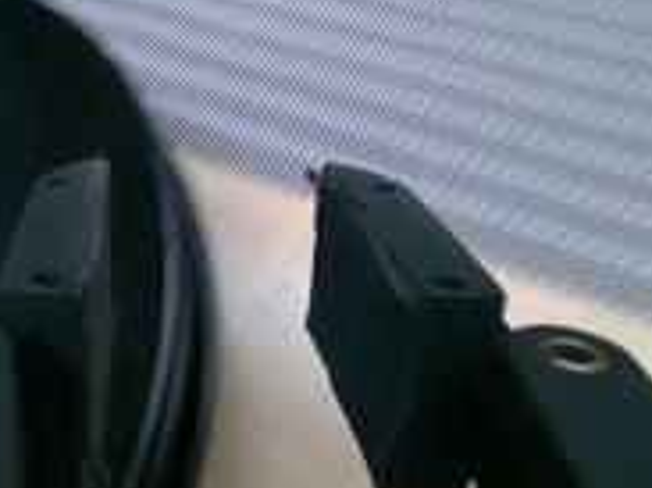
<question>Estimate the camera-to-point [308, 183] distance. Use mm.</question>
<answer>200 millimeters</answer>
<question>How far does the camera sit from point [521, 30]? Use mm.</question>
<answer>226 millimeters</answer>
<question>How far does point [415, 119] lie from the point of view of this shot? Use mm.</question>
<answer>210 millimeters</answer>
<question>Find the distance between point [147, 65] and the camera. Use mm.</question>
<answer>225 millimeters</answer>
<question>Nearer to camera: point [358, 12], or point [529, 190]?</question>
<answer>point [529, 190]</answer>
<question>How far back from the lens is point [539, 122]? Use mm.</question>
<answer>208 millimeters</answer>
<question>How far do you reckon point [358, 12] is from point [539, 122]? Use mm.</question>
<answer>62 millimeters</answer>
